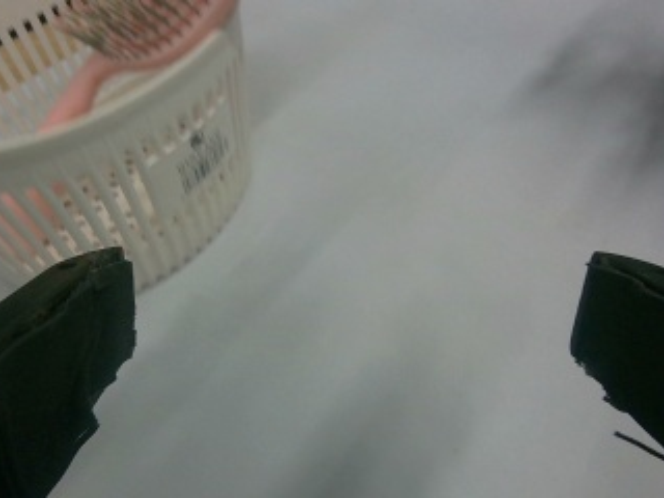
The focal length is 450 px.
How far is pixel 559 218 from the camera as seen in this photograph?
9.81 inches

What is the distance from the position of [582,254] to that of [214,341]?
7.40 inches

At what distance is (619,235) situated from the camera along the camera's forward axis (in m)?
0.244

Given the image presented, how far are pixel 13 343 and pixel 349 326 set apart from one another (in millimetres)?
161

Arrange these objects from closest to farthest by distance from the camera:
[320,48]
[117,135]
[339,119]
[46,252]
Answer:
[117,135], [46,252], [339,119], [320,48]

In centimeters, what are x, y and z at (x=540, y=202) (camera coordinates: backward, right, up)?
(-25.6, 11.6, 2.6)

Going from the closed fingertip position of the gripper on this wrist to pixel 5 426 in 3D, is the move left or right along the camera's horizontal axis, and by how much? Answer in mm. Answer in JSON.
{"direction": "left", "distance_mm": 45}

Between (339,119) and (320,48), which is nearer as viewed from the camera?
(339,119)

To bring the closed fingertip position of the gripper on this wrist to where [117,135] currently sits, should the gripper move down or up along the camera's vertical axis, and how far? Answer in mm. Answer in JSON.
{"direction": "up", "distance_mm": 44}

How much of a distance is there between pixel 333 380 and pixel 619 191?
0.198 m

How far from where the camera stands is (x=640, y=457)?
0.591 feet

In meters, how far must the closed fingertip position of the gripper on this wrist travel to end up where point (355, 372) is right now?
0.093

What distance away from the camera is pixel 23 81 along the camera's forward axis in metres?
0.208

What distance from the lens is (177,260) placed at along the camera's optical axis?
0.213 meters

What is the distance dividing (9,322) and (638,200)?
296 millimetres

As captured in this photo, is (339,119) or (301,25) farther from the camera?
(301,25)

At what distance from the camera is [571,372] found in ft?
0.652

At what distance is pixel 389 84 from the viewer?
0.316m

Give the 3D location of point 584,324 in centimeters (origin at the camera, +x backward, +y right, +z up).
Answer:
(-8.5, 4.6, -1.4)

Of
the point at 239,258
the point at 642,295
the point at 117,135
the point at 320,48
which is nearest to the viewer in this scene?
the point at 642,295

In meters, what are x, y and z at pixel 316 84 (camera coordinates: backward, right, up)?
(-0.314, -0.011, 0.115)

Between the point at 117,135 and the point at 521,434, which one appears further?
the point at 521,434

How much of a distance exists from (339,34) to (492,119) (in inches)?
5.53

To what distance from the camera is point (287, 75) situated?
0.319 m

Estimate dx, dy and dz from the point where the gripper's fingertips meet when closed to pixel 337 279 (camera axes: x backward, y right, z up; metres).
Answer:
(-0.108, -0.002, -0.007)

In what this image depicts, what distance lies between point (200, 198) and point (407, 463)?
0.455 ft

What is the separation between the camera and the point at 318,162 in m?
0.268
